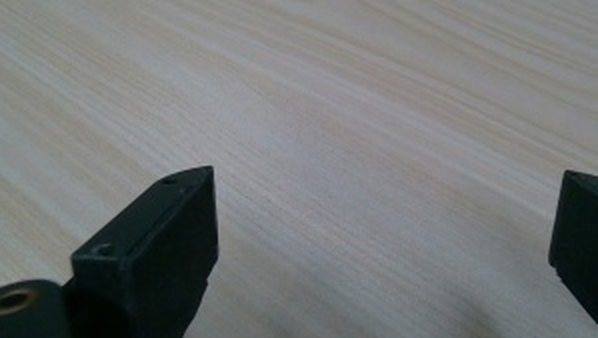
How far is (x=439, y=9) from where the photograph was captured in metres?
0.188

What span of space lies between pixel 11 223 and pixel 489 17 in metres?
0.194

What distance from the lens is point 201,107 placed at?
0.159m

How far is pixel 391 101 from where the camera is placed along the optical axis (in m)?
0.159

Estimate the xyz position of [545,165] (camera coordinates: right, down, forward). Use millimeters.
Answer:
(85, -1, 142)

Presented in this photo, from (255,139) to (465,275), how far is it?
0.080m

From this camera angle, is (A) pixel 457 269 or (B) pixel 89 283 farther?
(A) pixel 457 269

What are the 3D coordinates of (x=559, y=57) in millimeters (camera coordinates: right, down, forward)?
(109, -47, 170)

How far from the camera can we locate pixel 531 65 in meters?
0.168

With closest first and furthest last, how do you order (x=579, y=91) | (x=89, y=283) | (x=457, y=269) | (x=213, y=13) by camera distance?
(x=89, y=283)
(x=457, y=269)
(x=579, y=91)
(x=213, y=13)

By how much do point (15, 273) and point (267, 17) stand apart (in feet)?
0.417

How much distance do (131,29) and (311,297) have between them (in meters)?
0.132

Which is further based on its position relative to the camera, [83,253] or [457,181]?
[457,181]

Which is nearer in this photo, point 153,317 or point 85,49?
point 153,317

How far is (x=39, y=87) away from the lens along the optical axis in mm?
166

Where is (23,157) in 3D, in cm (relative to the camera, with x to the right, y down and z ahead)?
(-8.9, -0.4, 14.9)

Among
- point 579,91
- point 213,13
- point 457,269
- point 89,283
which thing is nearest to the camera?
point 89,283

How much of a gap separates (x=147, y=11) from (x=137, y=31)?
13 mm

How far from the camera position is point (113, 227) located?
0.237ft

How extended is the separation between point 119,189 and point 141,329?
83 millimetres

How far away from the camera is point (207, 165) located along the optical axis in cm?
14.5

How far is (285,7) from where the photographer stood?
0.620 ft

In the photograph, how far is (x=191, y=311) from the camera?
8.4 cm
